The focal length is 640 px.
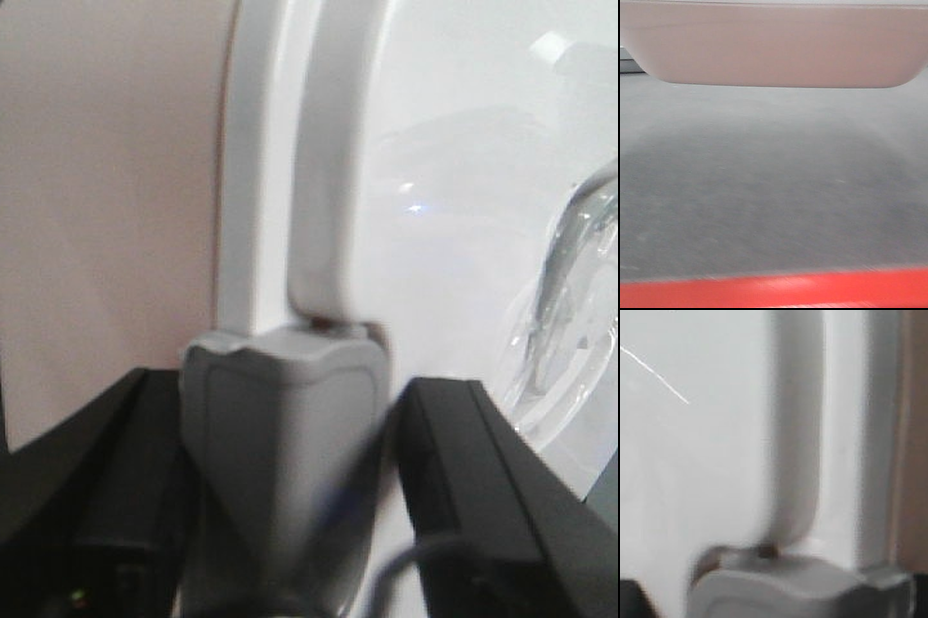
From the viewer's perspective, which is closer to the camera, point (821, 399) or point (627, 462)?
point (821, 399)

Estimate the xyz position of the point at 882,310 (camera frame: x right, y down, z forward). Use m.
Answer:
(0.014, -0.019, 0.081)

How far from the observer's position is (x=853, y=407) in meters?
0.083

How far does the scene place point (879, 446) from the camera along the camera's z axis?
8.6 centimetres

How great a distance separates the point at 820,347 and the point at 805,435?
12 millimetres

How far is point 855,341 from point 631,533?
2.14 inches

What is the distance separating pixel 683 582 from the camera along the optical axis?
10.1 cm

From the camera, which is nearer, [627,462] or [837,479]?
[837,479]

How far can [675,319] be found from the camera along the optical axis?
91 millimetres

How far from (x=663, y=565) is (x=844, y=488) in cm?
3.7

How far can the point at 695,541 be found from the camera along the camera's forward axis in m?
0.098

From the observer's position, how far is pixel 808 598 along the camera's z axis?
7.9 cm

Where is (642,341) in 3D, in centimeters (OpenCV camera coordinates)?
(-2.0, -1.9, 9.7)

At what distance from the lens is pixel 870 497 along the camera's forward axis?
0.086m

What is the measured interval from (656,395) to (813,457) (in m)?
0.028

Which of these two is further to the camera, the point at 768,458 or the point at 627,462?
the point at 627,462

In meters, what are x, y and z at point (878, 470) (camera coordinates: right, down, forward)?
(0.014, 0.001, 0.086)

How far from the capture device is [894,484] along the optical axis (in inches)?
3.46

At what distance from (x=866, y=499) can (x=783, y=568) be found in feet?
0.048

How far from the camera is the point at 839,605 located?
0.264 feet
